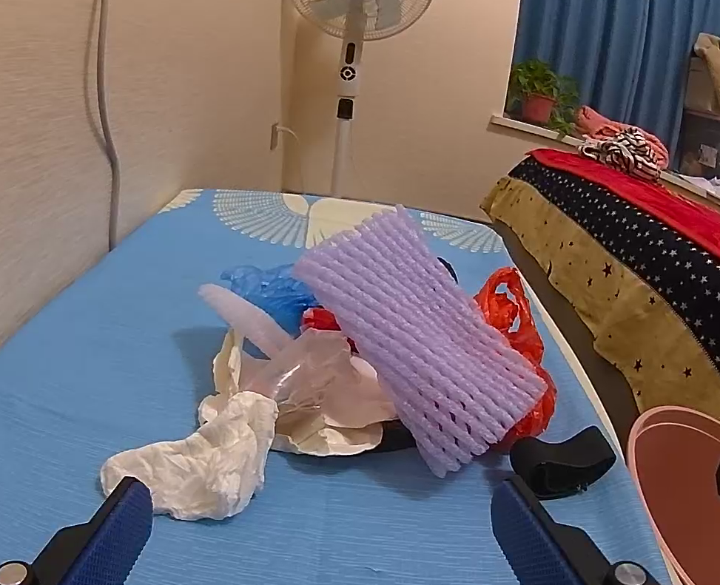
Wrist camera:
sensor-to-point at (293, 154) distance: 5.4 ft
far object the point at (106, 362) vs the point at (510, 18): The point at (510, 18)
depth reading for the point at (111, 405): 0.8 ft
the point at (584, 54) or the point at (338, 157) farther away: The point at (584, 54)
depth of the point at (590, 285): 2.5 ft
